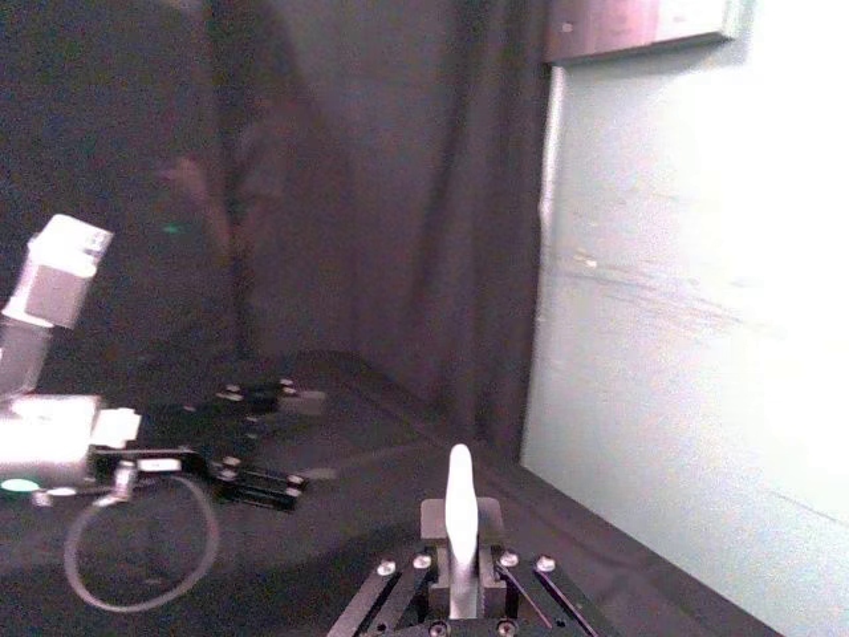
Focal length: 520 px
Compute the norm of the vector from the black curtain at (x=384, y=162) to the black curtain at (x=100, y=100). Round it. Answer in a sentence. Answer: The distance of the black curtain at (x=384, y=162) from the black curtain at (x=100, y=100) is about 38 centimeters.
